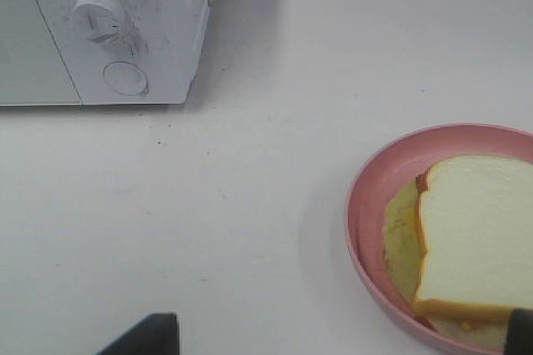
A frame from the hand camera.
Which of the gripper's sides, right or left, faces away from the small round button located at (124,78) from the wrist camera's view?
right

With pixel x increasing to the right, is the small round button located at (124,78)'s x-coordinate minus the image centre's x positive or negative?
negative

